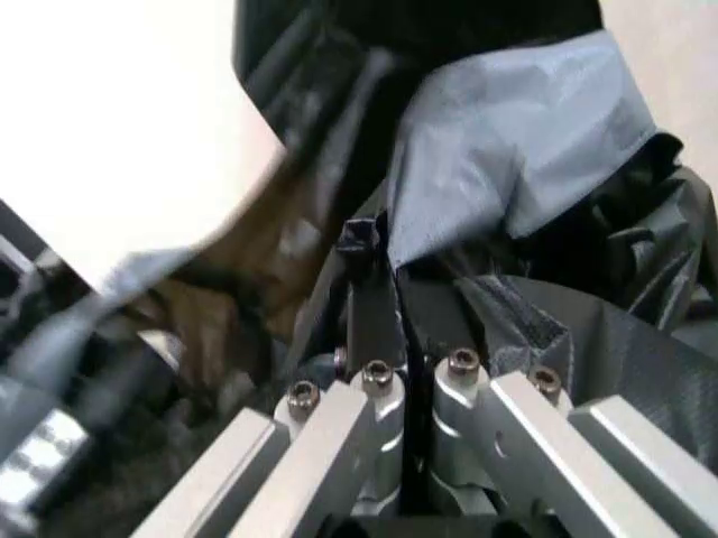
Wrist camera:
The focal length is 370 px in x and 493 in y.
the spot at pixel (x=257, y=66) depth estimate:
32.2 cm
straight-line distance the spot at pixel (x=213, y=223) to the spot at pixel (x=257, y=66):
23.7 cm
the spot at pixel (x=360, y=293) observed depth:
11.6 cm
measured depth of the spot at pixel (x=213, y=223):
51.3 cm
